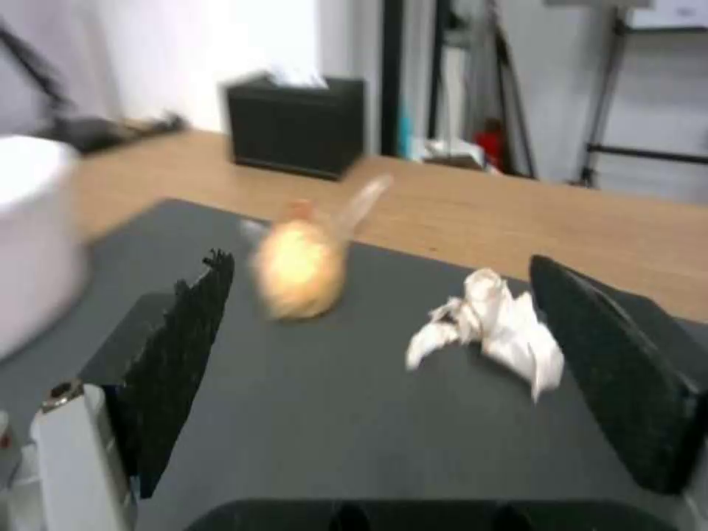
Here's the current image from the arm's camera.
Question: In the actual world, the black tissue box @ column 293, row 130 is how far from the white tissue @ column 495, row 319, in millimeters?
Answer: Estimated: 401 mm.

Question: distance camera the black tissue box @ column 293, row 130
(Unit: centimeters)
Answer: The camera is 56.1 cm from the black tissue box @ column 293, row 130.

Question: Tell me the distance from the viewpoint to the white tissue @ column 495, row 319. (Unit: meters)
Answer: I'd say 0.271 m.

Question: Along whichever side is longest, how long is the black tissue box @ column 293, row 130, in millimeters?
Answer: Maybe 223 mm.

